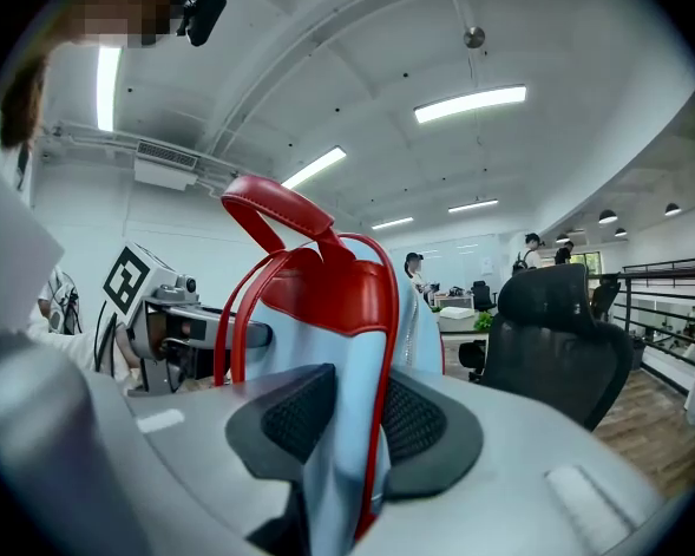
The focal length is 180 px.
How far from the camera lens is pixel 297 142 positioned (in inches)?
104.28

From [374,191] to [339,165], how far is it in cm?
154.2

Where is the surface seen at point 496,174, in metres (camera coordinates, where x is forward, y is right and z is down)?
(3.331, 3.786, -2.671)

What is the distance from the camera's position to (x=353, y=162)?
11.010 feet

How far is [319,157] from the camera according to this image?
2086 millimetres

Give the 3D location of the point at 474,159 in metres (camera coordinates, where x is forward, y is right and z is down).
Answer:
(3.022, 2.847, -2.667)

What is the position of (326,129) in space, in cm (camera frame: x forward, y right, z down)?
(242.3, -37.1, -244.5)

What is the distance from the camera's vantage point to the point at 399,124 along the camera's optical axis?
2336 mm

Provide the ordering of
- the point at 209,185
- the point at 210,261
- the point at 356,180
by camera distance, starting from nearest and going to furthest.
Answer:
the point at 209,185, the point at 210,261, the point at 356,180

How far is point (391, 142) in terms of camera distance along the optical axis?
2.78m

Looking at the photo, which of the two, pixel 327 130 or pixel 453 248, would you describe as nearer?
pixel 327 130

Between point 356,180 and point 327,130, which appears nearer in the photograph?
point 327,130

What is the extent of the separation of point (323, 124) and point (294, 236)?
2737 mm

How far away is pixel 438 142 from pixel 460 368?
388.7cm

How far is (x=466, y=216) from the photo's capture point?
469.7cm

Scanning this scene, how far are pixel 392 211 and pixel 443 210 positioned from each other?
1683 millimetres

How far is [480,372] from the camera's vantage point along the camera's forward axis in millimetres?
1351

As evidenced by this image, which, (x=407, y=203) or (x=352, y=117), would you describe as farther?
(x=407, y=203)

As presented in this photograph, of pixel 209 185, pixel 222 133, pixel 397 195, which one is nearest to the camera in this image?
pixel 222 133

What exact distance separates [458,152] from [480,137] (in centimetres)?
59.8

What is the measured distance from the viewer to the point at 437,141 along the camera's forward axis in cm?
265.0

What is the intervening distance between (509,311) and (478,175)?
5035 mm

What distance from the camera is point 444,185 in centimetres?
418.3
